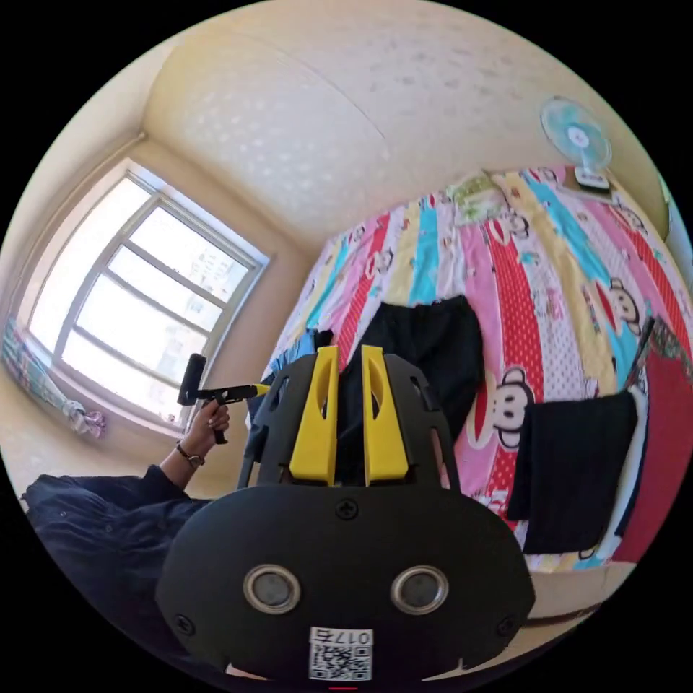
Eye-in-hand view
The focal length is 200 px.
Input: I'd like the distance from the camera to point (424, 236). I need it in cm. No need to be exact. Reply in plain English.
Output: In camera coordinates, point (424, 236) has a depth of 89 centimetres.
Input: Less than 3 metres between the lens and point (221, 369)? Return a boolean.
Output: True
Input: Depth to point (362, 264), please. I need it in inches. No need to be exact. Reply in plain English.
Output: From where the picture was taken, point (362, 264) is about 45 inches away.
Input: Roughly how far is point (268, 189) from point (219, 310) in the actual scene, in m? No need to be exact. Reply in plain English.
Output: The Euclidean distance from point (268, 189) to point (219, 310) measures 1.17 metres.
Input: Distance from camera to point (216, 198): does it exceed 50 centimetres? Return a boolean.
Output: True
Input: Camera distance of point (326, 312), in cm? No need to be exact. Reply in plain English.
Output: The z-distance from the camera to point (326, 312) is 115 centimetres.
